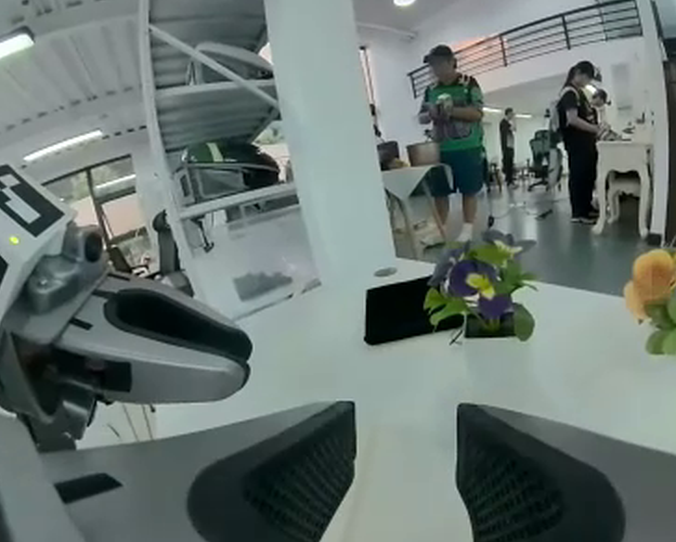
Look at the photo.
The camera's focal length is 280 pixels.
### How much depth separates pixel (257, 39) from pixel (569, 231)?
Behind pixel (257, 39), at a greater camera distance, sits pixel (569, 231), by 0.62 m.

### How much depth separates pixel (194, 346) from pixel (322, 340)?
Behind pixel (194, 346), at a greater camera distance, sits pixel (322, 340), by 0.28 m.

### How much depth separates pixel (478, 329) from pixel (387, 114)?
Behind pixel (478, 329), at a greater camera distance, sits pixel (387, 114), by 5.27 m.

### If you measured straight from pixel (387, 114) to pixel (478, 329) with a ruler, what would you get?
Pixel (387, 114) and pixel (478, 329) sit about 6.34 m from each other.

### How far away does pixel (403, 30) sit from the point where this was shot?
The range from the camera to pixel (403, 30) is 5.34 m.

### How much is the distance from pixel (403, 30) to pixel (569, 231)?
The distance of pixel (403, 30) from pixel (569, 231) is about 6.41 m.

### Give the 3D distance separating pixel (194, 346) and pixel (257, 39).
Between pixel (194, 346) and pixel (257, 39), the distance is 1.75 m.

